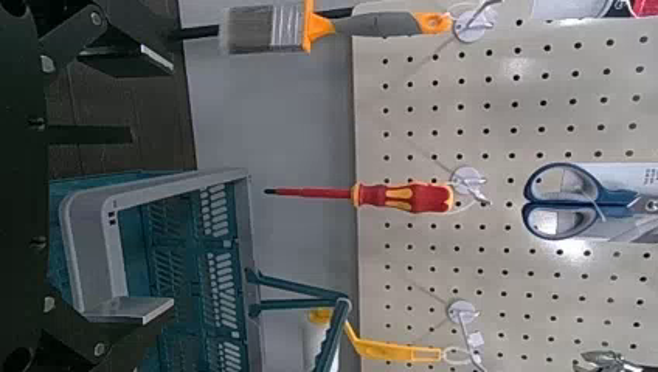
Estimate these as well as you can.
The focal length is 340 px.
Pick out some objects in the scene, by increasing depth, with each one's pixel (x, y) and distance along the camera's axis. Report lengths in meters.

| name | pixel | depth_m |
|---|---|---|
| blue handled scissors | [561, 216] | 0.315 |
| red yellow screwdriver | [412, 197] | 0.340 |
| white pegboard hook | [469, 27] | 0.376 |
| beige pegboard | [528, 95] | 0.377 |
| yellow plastic tool | [367, 347] | 0.378 |
| white pegboard hook | [467, 180] | 0.407 |
| teal gray plastic basket | [182, 248] | 0.414 |
| white pegboard hook | [463, 313] | 0.438 |

